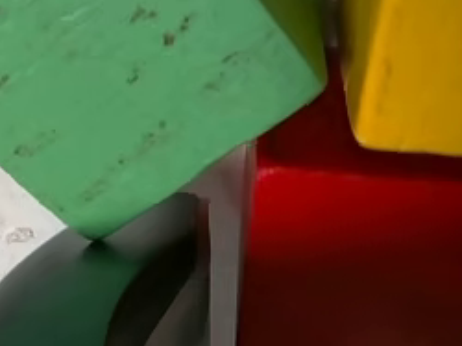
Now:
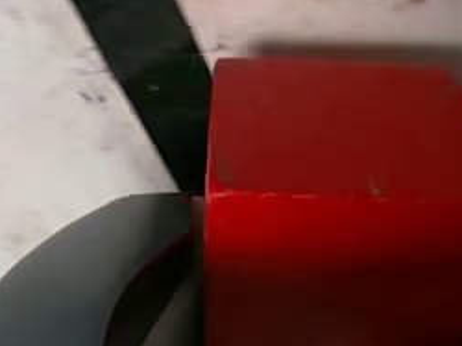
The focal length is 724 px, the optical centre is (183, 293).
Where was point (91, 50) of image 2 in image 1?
out of view
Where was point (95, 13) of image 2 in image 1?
out of view
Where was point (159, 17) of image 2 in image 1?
out of view
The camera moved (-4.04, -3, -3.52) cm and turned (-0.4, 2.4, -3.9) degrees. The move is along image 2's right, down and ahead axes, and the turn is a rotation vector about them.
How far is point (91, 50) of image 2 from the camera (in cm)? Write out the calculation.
Match in image 1: out of view, so can't triangulate
Estimated depth: about 13.2 cm
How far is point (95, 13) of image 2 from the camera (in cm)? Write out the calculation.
Match in image 1: out of view, so can't triangulate
Estimated depth: about 12.7 cm
